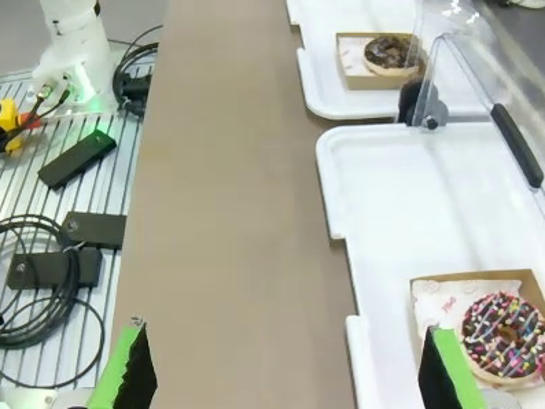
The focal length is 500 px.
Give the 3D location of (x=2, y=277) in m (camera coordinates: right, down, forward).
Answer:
(-0.430, 0.118, 0.709)

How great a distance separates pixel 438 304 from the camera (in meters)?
0.477

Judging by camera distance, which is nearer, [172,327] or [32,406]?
[172,327]

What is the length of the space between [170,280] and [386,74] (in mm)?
448

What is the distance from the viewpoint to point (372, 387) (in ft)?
1.390

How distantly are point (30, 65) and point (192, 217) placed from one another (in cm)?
254.0

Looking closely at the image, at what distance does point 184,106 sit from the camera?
2.425ft

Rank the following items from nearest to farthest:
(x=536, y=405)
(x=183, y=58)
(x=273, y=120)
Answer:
(x=536, y=405) < (x=273, y=120) < (x=183, y=58)

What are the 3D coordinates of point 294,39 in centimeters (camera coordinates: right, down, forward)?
(4.0, -29.5, 85.8)

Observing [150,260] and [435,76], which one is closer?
[150,260]

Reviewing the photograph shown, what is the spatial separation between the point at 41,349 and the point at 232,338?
0.329 m

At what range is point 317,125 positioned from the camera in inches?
27.42

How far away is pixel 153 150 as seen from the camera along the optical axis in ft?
2.219

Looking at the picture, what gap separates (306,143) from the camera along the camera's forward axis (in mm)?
671

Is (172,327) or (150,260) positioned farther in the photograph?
(150,260)

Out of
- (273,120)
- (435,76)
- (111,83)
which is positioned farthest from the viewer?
(111,83)

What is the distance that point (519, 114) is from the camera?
404 millimetres

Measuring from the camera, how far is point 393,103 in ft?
2.288

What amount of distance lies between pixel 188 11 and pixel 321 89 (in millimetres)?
399

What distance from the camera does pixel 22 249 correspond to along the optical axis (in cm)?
72.5

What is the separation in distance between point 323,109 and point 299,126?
0.041m

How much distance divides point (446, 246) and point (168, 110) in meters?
0.446

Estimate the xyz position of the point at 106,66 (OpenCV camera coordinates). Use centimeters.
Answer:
(-34.7, -28.9, 97.8)
